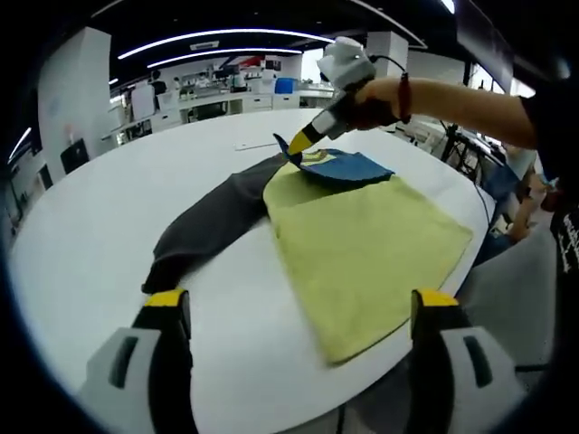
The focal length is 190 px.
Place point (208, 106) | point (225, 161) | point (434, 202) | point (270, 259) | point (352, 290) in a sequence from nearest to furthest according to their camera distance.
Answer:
point (352, 290)
point (270, 259)
point (434, 202)
point (225, 161)
point (208, 106)

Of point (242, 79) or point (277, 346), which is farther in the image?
point (242, 79)

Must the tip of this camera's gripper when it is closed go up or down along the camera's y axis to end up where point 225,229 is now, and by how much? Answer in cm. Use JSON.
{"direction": "up", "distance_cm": 2.7}

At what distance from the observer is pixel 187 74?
4.178 metres

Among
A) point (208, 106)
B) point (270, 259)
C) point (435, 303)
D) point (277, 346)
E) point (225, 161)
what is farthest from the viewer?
point (208, 106)

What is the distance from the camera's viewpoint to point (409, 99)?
187 millimetres

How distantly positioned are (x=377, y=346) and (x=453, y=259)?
8.14 inches

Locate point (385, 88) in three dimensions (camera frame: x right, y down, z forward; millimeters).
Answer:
(116, -164, 192)

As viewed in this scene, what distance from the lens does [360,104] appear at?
0.715ft

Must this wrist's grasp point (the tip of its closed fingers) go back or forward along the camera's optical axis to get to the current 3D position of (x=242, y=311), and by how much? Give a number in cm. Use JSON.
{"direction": "forward", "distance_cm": 5.4}

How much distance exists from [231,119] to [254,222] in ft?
2.610

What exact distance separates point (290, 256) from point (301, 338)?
0.104 metres

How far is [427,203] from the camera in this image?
1.149 ft

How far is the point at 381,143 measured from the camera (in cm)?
66.0

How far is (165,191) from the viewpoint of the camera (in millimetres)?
342

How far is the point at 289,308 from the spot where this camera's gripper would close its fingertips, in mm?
81

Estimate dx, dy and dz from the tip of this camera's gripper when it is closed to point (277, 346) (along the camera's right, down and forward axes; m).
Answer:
(-0.018, 0.080, 0.028)

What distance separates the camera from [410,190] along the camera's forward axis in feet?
1.250

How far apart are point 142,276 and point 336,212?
1.035ft

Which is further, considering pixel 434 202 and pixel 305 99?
pixel 305 99

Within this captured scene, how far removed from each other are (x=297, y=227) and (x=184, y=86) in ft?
21.220

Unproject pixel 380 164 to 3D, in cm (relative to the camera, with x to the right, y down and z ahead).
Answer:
(23.5, -14.0, 49.7)

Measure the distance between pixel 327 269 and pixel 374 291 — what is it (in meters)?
0.063

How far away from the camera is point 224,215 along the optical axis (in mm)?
286

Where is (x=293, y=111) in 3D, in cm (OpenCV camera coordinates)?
(-2.6, -60.9, 103.4)

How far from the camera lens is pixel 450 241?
26.5 centimetres

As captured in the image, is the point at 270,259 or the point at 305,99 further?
the point at 305,99
